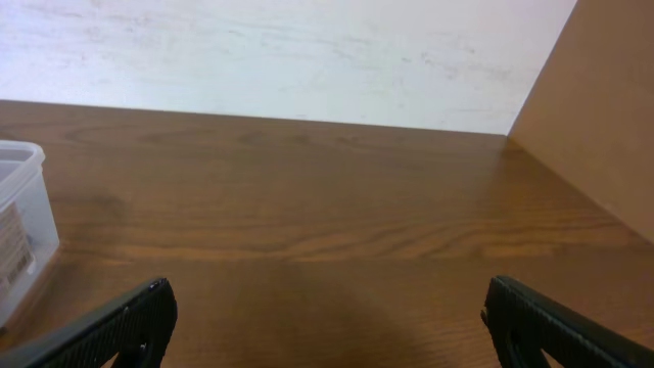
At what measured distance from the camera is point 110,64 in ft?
1.68

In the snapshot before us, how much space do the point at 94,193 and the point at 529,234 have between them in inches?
20.78

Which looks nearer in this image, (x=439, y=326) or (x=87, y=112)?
(x=439, y=326)

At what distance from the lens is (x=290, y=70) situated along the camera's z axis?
557 millimetres

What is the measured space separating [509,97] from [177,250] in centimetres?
65.5

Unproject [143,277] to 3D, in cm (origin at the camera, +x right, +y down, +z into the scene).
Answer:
(-15.8, 8.3, 28.8)

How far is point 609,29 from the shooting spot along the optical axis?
52.3cm

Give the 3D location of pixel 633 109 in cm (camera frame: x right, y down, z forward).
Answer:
(45.9, -10.8, 48.8)

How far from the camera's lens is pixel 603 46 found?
53.0cm

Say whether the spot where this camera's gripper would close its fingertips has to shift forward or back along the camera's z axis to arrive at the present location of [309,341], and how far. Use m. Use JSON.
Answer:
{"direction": "forward", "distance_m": 0.167}

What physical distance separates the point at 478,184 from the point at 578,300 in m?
0.21

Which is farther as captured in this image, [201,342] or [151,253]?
[151,253]

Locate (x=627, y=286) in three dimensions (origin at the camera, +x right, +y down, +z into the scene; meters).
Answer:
(0.342, 0.117, 0.370)

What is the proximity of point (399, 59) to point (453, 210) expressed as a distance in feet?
0.94

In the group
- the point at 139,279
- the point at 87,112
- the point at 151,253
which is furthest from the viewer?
the point at 87,112

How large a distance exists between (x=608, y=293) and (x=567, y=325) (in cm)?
40.2

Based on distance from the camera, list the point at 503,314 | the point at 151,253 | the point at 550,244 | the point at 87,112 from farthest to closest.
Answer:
the point at 87,112, the point at 550,244, the point at 151,253, the point at 503,314

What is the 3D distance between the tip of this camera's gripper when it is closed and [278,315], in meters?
0.20

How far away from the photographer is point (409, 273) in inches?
13.33

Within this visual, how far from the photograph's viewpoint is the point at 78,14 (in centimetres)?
47.0

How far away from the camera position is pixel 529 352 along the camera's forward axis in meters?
0.08

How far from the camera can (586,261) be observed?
1.306 feet

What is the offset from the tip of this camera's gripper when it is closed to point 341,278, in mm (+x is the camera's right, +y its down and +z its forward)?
(17, 58, 226)

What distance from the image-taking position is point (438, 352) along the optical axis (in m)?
0.27

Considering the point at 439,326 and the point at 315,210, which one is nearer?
the point at 439,326

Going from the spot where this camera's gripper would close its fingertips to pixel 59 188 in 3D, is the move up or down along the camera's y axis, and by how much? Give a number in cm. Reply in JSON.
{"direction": "up", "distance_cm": 2.8}

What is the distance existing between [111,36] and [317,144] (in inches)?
13.68
